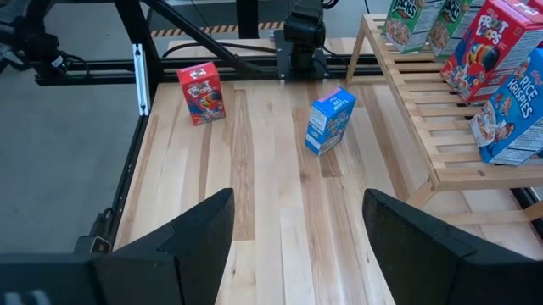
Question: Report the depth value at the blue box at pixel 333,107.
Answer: 0.480 m.

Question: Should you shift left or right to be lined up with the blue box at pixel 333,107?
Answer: Right.

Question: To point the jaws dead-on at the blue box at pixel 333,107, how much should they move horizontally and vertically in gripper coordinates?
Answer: 0.093 m to the right; 0.034 m down.

